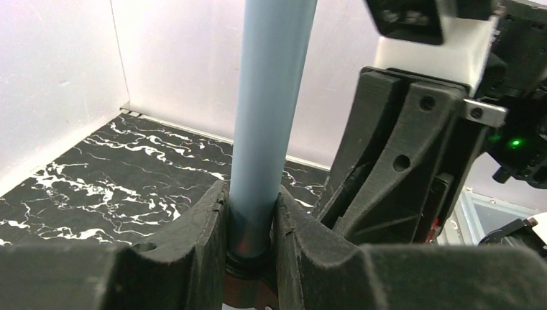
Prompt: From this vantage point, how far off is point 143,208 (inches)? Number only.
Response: 19.9

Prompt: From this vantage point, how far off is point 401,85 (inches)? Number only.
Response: 6.8

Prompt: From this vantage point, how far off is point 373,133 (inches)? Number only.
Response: 6.8

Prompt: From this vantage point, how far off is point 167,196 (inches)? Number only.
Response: 21.1

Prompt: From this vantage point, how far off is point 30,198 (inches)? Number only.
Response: 18.9

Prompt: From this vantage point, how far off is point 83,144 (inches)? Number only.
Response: 24.1

